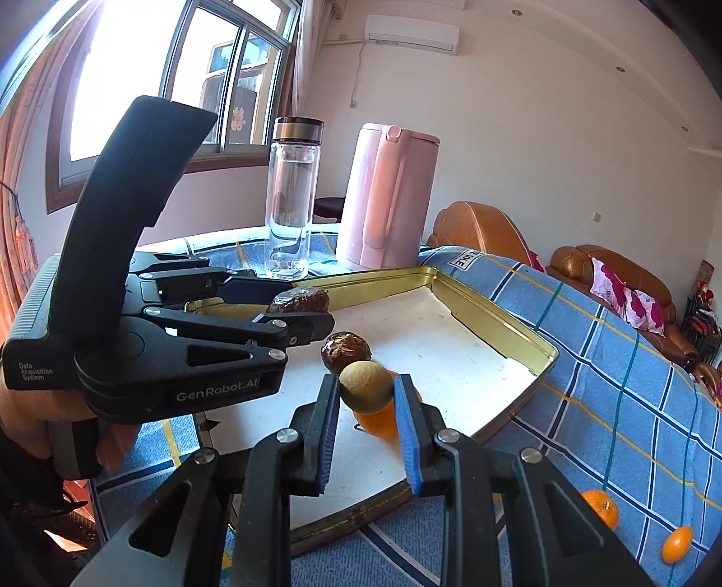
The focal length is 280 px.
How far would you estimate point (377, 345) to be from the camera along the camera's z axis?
0.261 meters

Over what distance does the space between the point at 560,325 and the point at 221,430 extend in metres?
0.398

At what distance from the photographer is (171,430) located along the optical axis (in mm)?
143

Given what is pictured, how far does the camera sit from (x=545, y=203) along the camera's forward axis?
78.79 inches

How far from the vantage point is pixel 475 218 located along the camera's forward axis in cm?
124.4

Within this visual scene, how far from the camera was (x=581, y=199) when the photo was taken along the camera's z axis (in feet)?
6.132

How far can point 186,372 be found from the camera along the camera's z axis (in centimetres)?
7.5

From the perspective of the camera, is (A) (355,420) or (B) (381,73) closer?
(A) (355,420)

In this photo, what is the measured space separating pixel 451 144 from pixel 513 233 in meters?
1.302

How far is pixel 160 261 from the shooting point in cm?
13.4

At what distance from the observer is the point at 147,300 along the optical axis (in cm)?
9.6

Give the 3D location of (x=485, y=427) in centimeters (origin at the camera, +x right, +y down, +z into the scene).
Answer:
(6.8, 6.5, 13.5)

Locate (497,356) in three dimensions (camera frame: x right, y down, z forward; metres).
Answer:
(0.144, 0.049, 0.274)

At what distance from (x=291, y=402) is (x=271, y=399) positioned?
15 millimetres

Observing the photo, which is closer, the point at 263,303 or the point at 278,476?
the point at 278,476

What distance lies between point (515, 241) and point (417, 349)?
1163 millimetres

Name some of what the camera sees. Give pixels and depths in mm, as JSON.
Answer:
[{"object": "small yellow-green fruit", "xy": [366, 387], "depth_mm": 120}]

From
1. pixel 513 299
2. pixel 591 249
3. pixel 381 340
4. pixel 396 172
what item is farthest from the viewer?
pixel 591 249
